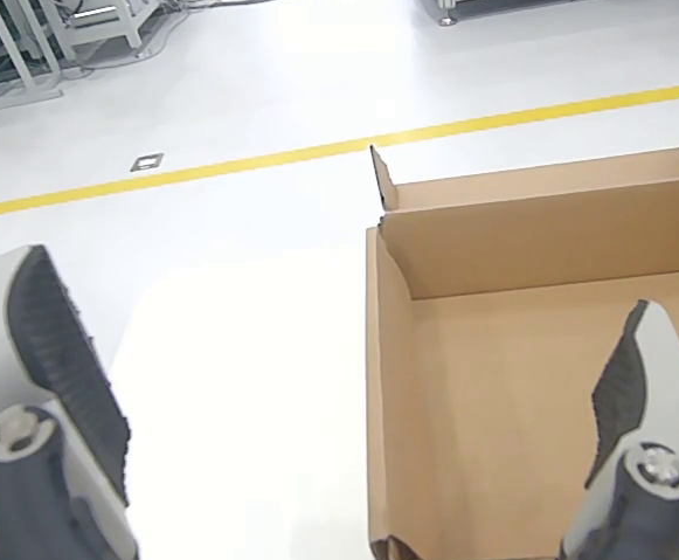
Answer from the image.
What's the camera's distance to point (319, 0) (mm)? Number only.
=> 3618
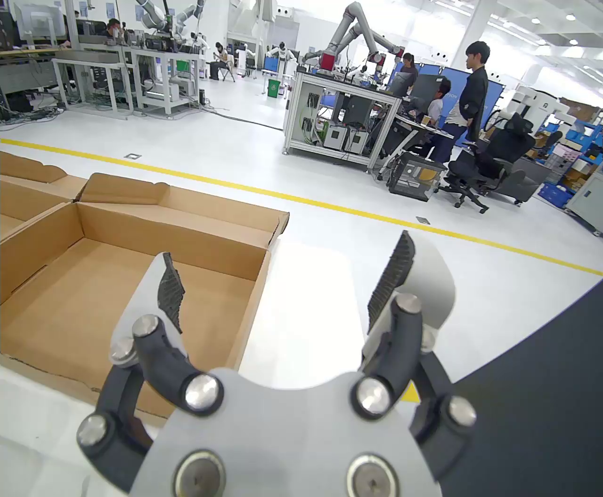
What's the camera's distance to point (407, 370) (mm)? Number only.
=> 65
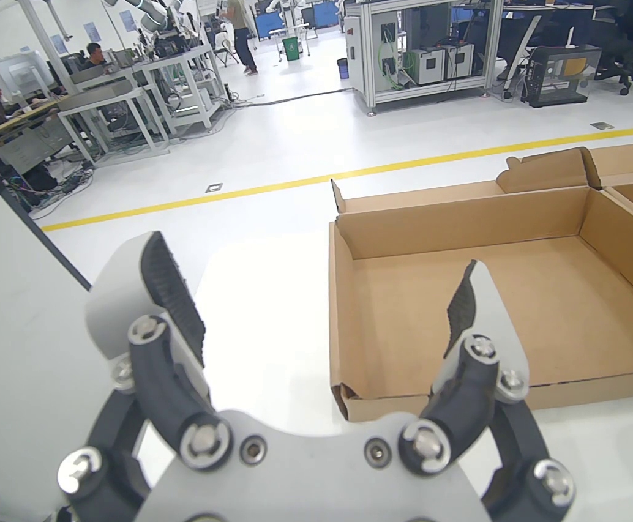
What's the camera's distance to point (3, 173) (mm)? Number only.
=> 2625
